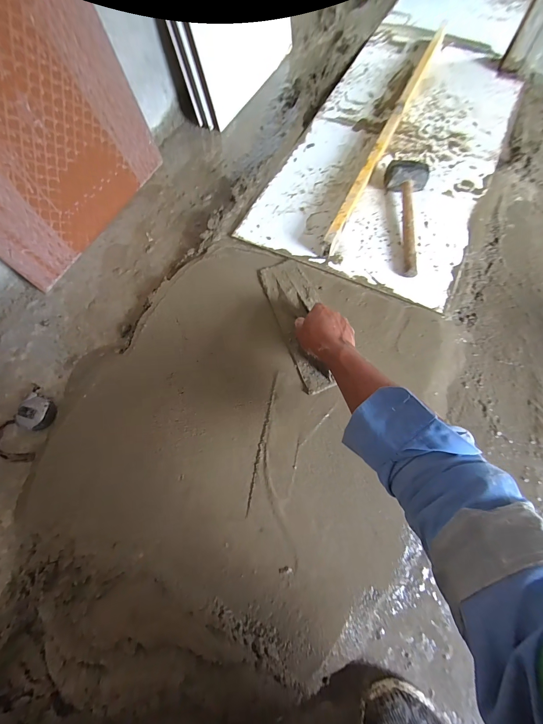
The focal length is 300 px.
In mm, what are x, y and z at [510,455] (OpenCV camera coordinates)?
(421, 165, 533)

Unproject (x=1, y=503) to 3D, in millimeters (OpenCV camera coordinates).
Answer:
(-472, 247, 529)

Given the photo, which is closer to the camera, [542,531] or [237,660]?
[542,531]

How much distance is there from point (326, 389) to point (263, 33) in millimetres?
1244

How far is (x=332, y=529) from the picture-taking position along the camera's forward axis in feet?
1.550

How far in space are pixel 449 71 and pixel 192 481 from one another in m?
1.323

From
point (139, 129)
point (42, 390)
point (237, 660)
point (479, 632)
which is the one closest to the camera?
point (479, 632)

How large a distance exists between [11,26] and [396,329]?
0.838 metres

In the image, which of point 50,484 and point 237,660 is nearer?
point 237,660

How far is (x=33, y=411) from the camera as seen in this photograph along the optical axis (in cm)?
55.7

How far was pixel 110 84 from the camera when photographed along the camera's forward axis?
25.86 inches

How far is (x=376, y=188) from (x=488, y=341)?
0.444 meters

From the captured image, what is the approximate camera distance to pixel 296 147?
0.802 m

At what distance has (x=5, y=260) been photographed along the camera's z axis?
2.021ft

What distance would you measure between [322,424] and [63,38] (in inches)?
33.60

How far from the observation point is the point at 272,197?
73.7 centimetres

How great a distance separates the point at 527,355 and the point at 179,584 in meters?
0.738

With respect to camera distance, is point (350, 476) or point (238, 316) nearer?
point (350, 476)

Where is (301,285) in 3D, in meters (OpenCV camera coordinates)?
(0.064, -0.163, 0.643)

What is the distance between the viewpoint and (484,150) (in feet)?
2.539

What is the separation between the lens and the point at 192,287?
2.163ft

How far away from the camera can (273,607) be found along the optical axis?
43.3 cm

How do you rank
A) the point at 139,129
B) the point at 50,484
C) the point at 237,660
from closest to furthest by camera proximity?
the point at 237,660, the point at 50,484, the point at 139,129
